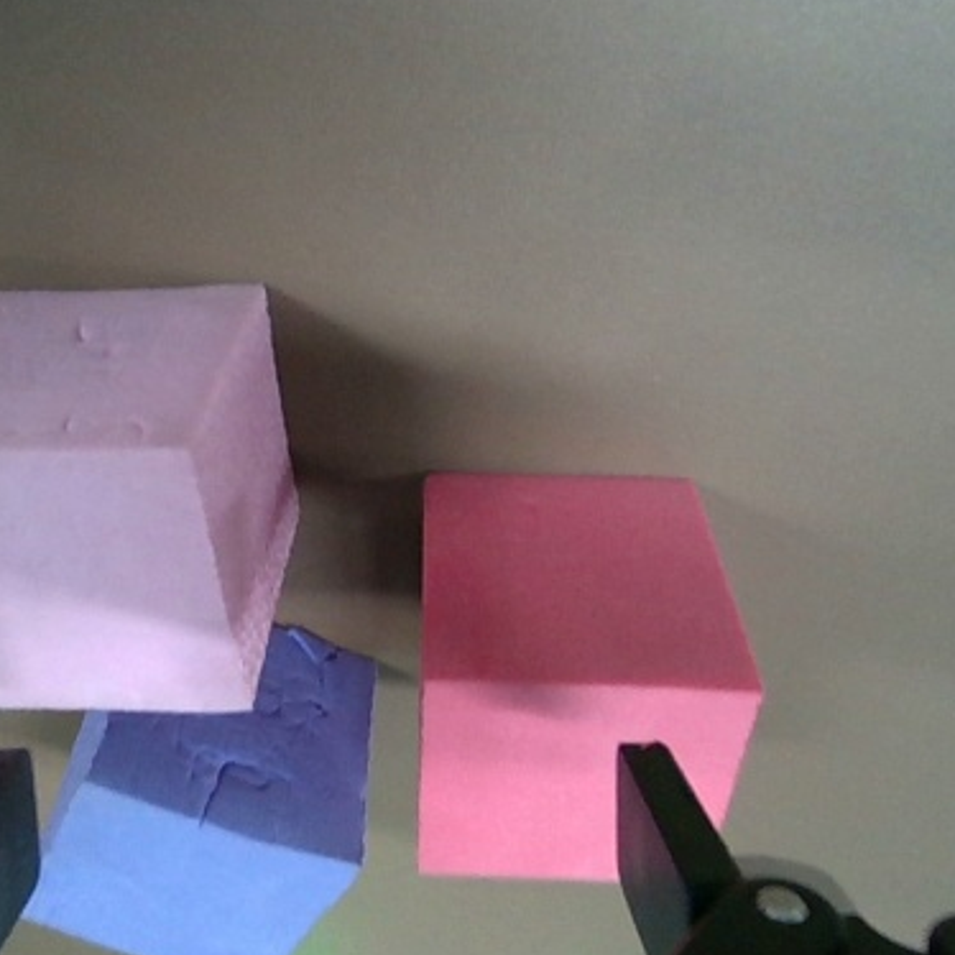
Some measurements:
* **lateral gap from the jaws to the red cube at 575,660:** 4.3 centimetres right.
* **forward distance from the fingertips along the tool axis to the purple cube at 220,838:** 3.3 centimetres.
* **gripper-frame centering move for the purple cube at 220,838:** 2.4 centimetres left, 3.4 centimetres down.
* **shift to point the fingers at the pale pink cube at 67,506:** 4.1 centimetres left, 4.3 centimetres up.
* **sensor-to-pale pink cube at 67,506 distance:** 15.7 centimetres.
